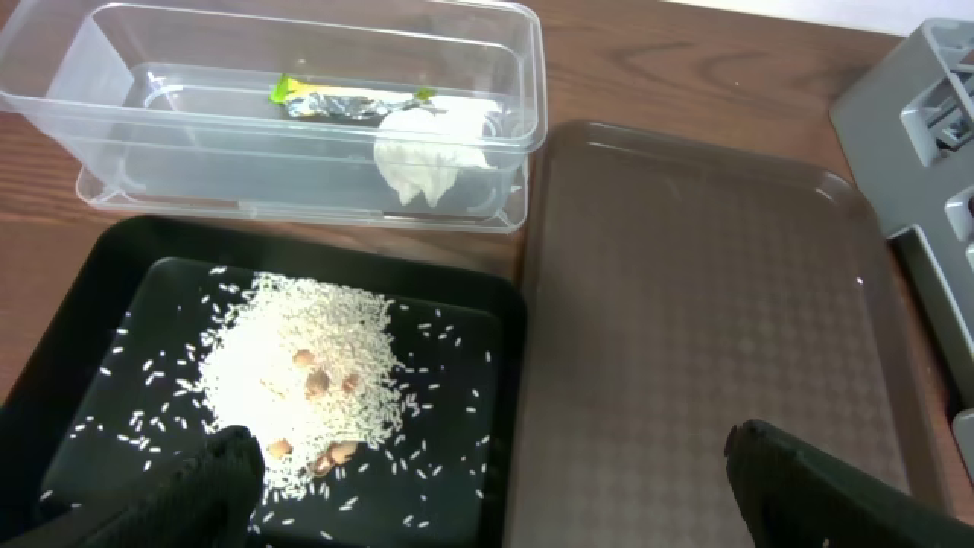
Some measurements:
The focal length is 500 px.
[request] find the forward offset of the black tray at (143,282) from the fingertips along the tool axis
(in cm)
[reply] 22.7 centimeters
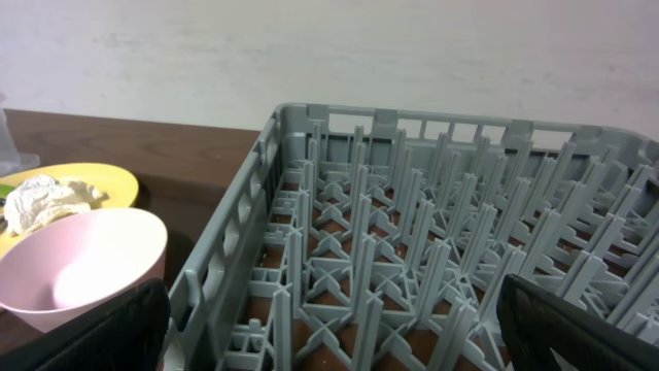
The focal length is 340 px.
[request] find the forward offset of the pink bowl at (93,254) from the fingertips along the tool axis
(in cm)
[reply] 17.6 centimeters
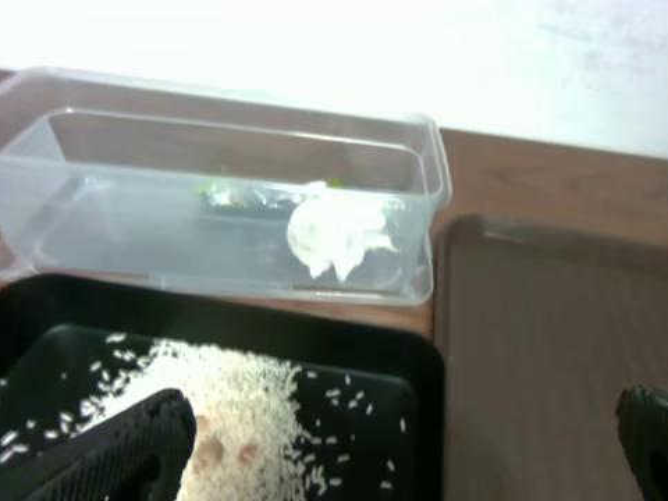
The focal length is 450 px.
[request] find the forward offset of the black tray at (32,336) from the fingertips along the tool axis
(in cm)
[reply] 16.2 centimeters
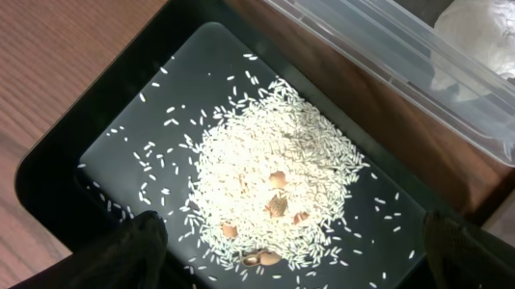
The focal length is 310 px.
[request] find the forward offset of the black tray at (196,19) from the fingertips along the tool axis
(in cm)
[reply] 17.2 centimeters
